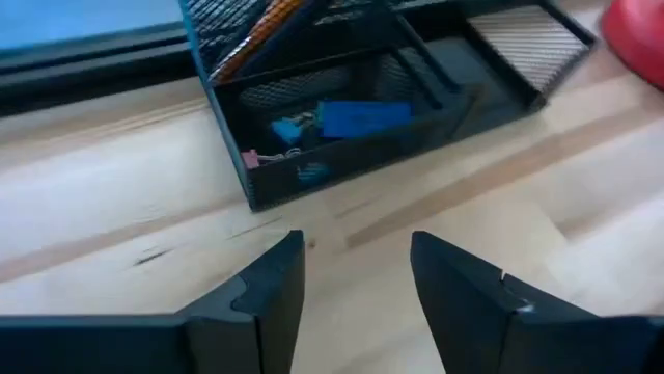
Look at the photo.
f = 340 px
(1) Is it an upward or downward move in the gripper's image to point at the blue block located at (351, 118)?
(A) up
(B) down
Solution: (A)
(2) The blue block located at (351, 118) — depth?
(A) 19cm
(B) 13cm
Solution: (A)
